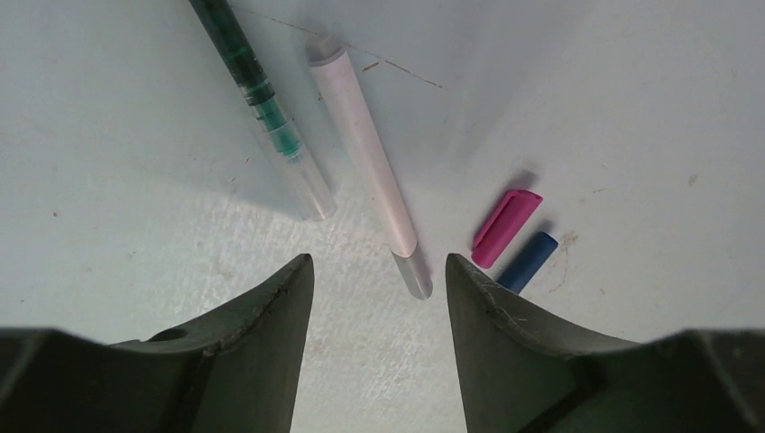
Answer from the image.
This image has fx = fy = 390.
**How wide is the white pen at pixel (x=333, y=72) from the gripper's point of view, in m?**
0.013 m

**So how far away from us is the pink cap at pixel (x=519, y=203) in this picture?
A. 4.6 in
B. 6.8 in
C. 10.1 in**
B. 6.8 in

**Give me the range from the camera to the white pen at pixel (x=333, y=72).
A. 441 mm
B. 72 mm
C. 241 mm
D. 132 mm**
D. 132 mm

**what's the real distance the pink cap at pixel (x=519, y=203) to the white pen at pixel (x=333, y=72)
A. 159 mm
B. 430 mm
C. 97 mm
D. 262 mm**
C. 97 mm

